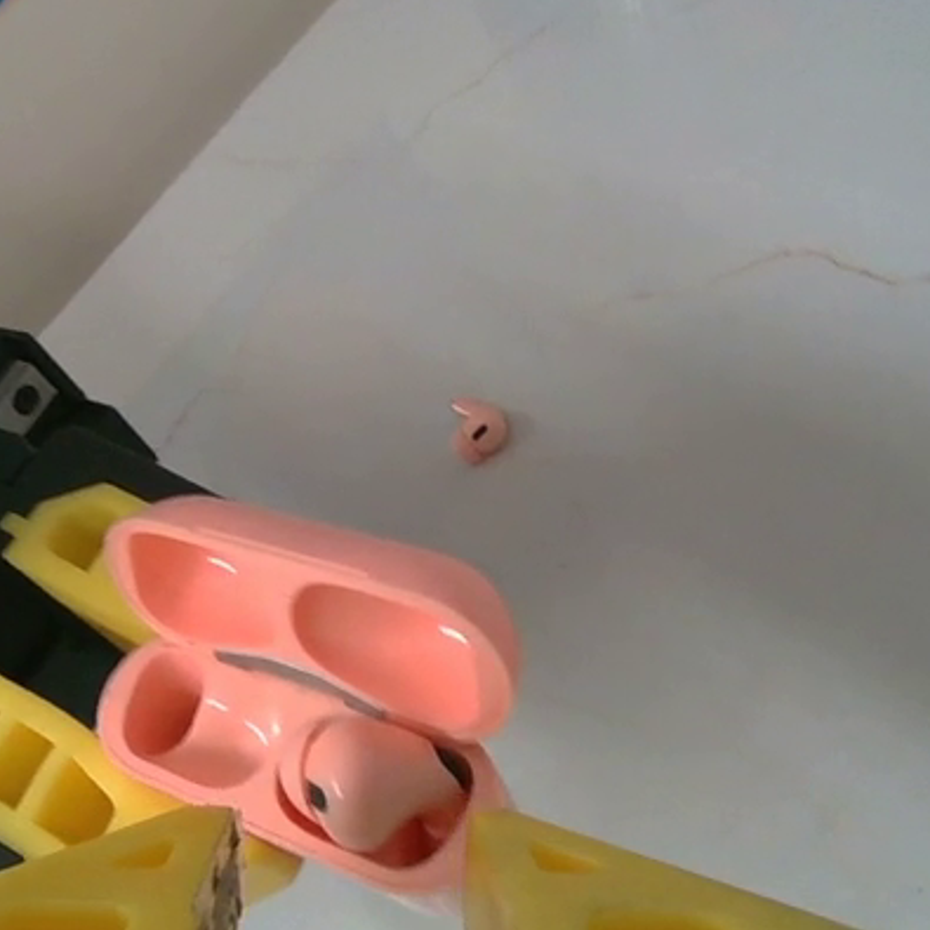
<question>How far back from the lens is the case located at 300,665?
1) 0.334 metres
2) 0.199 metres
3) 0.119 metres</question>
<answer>3</answer>
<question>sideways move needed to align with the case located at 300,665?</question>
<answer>0.007 metres left</answer>
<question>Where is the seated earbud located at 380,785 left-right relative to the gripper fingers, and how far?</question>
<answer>0.003 metres right</answer>
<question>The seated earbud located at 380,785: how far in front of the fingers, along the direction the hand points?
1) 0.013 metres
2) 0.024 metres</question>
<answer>1</answer>
